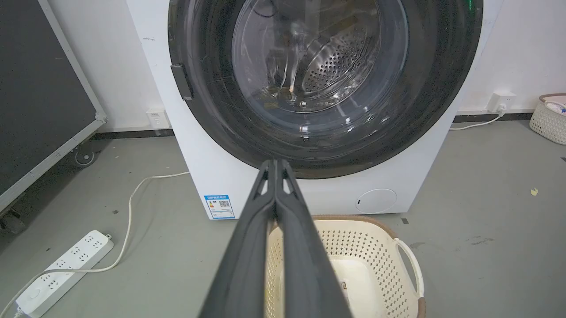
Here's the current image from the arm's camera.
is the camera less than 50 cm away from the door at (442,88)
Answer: Yep
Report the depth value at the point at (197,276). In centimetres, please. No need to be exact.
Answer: 56
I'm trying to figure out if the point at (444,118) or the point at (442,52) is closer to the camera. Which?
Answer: point at (442,52)
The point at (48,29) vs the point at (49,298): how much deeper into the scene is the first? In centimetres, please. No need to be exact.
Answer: 22
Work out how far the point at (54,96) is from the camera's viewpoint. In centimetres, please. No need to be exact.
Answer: 77
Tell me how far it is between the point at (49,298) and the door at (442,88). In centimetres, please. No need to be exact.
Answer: 101
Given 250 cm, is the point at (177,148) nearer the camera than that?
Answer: Yep
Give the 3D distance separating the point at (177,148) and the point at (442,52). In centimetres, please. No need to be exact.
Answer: 104
